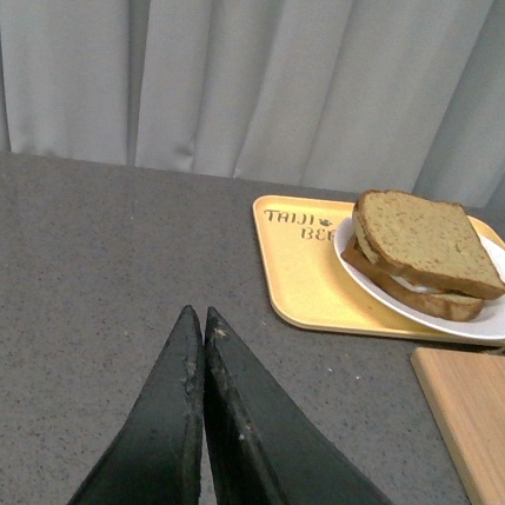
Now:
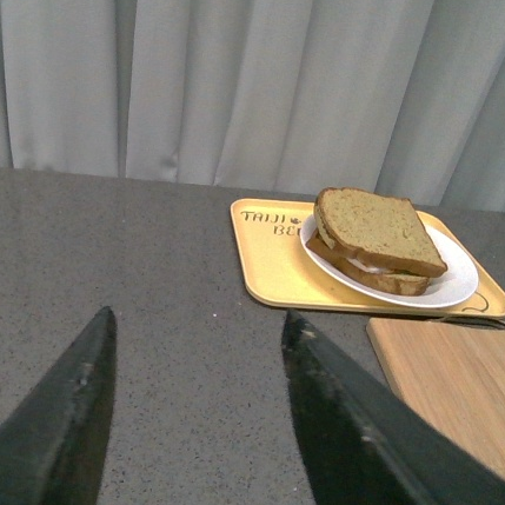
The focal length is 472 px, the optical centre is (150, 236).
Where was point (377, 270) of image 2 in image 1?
[424, 289]
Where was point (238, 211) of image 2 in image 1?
[261, 209]
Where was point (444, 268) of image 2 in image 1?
[504, 290]
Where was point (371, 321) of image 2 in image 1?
[417, 352]
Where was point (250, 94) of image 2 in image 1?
[280, 77]
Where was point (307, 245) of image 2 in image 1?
[343, 256]
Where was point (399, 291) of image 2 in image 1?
[449, 314]
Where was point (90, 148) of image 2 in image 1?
[96, 133]
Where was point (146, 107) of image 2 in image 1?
[161, 89]
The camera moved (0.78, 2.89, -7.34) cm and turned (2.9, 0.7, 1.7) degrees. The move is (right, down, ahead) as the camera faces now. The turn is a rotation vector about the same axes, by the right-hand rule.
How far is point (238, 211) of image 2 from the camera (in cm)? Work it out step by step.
Same point in image 1: (261, 209)
Lens distortion: small
Without the rotation = (261, 209) rotated by (-2.9, -0.7, -1.7) degrees = (254, 230)
Parallax in y = 230 - 211 = 19 px
Pixels from centre = 230 - 236 = -6 px
Depth = (focal length * move down - pixels from centre * move ahead) / parallax = (472 * 2.89 - (-6) * (-7.34)) / 19 = (1364.08 - 44.04) / 19 = 1320.04 / 19 = 69.5 cm
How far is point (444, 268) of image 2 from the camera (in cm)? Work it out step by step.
Same point in image 1: (504, 290)
Lens distortion: small
Without the rotation = (504, 290) rotated by (-2.9, -0.7, -1.7) degrees = (499, 303)
Parallax in x = 499 - 444 = 55 px
Pixels from centre = 499 - 150 = 349 px
Depth = (focal length * move right - pixels from centre * move ahead) / parallax = (472 * 0.78 - 349 * (-7.34)) / 55 = (368.16 - (-2561.66)) / 55 = 2929.82 / 55 = 53.3 cm
